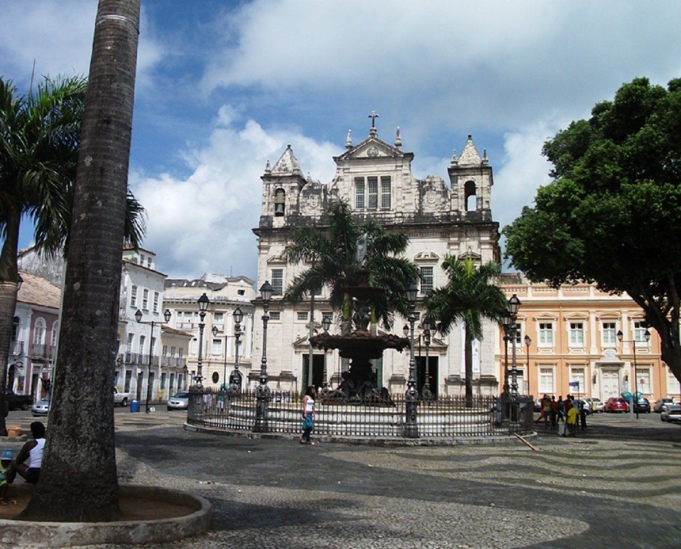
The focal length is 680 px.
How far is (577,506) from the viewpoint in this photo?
921 cm

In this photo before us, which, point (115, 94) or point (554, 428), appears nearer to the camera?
point (115, 94)

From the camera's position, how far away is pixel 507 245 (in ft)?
73.5

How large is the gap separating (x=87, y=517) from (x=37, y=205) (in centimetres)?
944

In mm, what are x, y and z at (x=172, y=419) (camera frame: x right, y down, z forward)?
(-6977, 6015, 28391)

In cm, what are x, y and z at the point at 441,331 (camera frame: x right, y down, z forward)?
(490, 277, 3319)

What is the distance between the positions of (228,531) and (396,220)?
4051 centimetres

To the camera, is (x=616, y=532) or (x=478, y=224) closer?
(x=616, y=532)

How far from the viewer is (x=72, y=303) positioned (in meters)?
6.51

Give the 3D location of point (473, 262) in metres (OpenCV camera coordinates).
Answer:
(6.65, -0.61, 34.22)

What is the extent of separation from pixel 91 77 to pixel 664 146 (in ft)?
57.1

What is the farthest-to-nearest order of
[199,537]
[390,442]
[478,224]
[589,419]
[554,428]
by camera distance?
[478,224] → [589,419] → [554,428] → [390,442] → [199,537]

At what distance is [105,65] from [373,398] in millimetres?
14832

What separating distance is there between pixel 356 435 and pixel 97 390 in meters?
12.3

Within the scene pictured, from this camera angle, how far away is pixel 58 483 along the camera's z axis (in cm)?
620

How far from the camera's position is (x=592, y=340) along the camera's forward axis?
48.1 meters

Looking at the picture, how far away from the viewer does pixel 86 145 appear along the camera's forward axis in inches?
269

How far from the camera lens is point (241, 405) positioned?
2081 centimetres

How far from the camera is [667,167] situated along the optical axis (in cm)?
1975

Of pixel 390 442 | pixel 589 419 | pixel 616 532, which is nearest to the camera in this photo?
pixel 616 532

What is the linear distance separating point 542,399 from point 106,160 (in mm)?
26978

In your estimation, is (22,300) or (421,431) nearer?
(421,431)

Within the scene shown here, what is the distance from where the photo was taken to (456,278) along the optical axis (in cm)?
3303
